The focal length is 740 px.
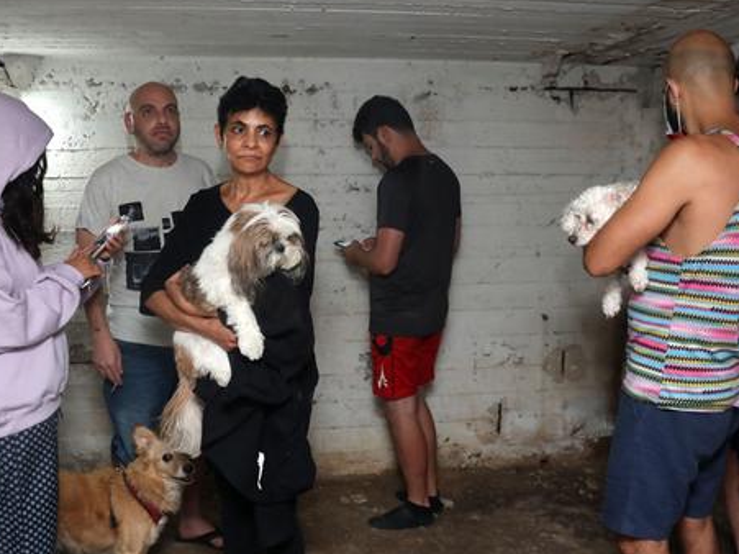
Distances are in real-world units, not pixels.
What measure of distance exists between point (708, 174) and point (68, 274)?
78.8 inches

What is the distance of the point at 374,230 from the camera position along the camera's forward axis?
456 cm

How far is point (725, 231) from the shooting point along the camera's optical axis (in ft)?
6.81

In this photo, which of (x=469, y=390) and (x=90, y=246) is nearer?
(x=90, y=246)

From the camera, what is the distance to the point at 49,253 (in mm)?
4375

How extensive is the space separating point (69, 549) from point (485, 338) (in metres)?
2.64

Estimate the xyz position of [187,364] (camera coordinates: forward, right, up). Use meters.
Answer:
(2.54, -0.61, -0.30)

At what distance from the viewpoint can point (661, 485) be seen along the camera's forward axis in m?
2.24

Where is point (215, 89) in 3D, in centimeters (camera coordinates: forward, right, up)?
(433, -89, 109)

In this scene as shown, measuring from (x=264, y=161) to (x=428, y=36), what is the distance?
163 cm

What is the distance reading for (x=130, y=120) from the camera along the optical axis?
3.54 m

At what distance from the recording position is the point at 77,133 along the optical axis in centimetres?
428

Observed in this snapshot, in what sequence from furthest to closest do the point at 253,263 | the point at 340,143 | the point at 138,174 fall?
the point at 340,143, the point at 138,174, the point at 253,263

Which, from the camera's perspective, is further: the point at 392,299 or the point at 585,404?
the point at 585,404

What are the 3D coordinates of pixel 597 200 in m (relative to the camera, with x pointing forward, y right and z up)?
(2.53, 0.79, 0.26)

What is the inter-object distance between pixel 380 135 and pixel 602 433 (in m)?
2.57

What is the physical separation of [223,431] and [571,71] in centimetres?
332

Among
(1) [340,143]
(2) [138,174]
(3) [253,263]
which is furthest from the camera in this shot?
(1) [340,143]

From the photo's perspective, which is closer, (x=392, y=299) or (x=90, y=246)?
(x=90, y=246)

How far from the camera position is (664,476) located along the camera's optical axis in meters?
2.23

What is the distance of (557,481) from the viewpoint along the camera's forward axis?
4612 millimetres

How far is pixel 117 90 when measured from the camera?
427 centimetres

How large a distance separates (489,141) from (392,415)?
1806 millimetres
